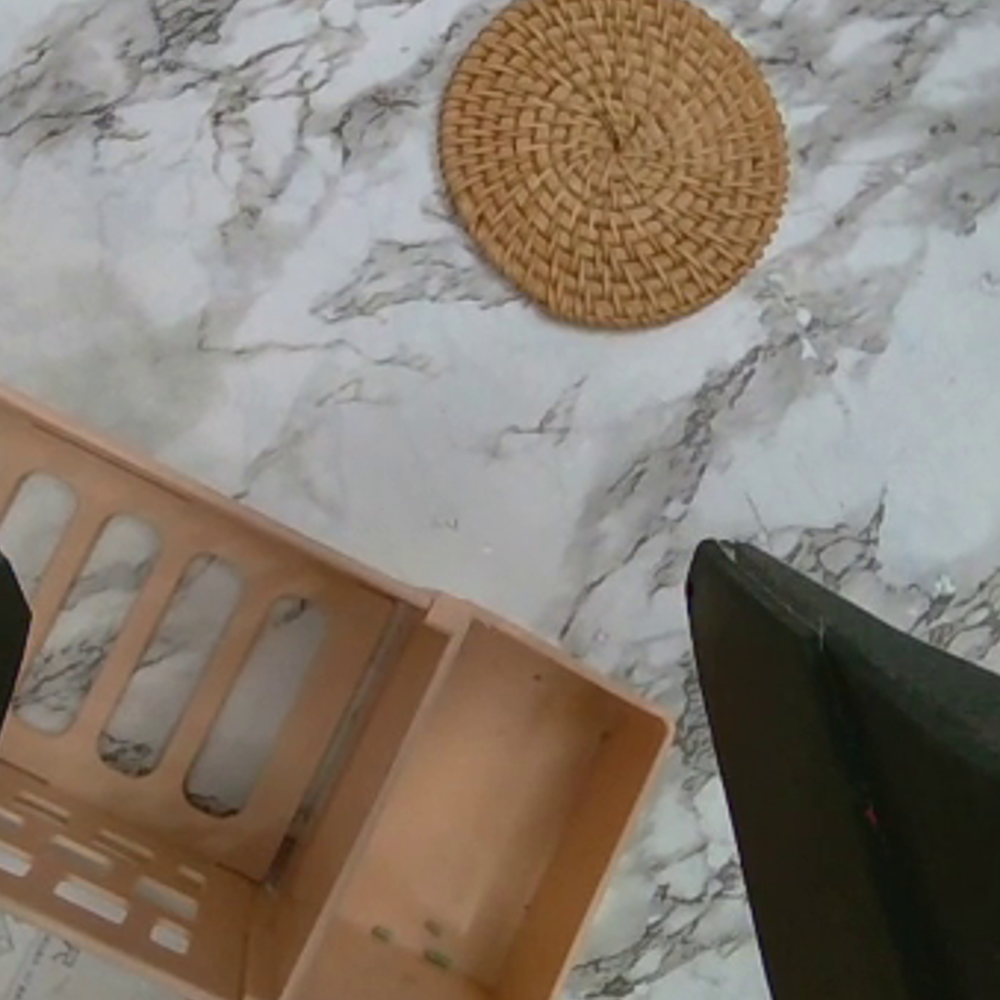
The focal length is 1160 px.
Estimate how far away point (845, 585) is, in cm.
31.6
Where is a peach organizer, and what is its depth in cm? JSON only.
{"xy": [370, 924], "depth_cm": 29.1}
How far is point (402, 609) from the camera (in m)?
0.297
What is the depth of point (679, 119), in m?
0.321
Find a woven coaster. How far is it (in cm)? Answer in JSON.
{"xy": [612, 137], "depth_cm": 31.9}
